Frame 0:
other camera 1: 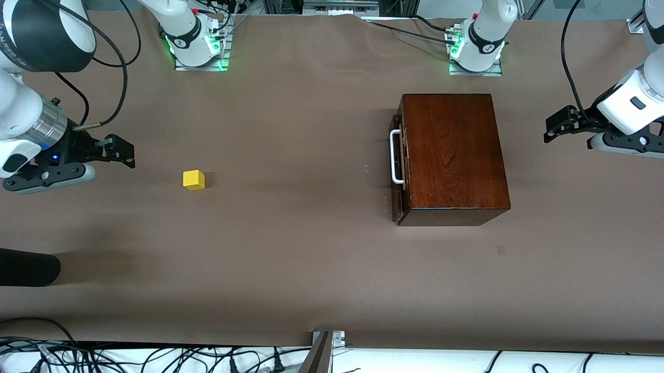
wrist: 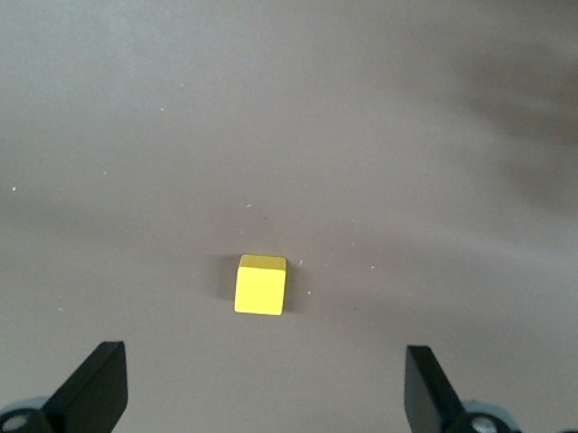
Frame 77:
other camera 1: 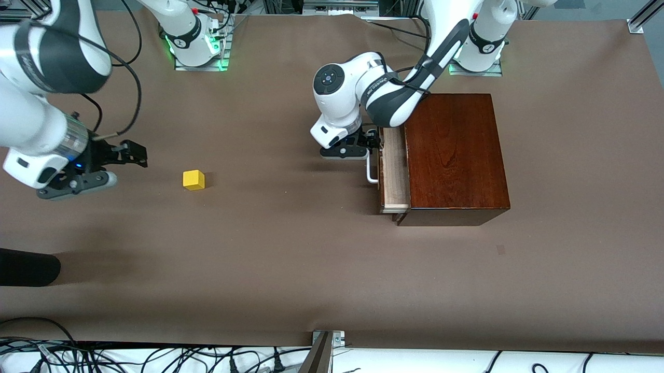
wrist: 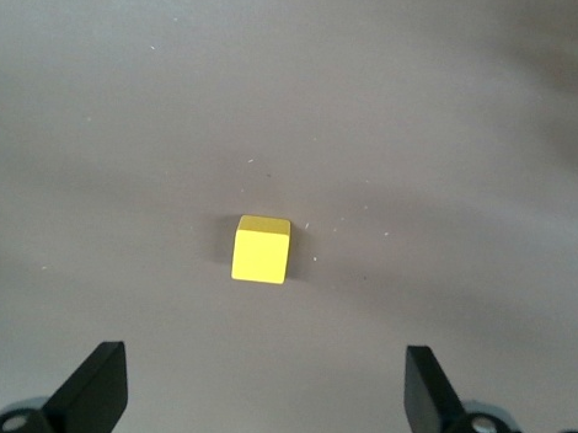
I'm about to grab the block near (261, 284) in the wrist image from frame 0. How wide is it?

2.1 inches

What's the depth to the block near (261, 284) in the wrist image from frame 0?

19.5 inches

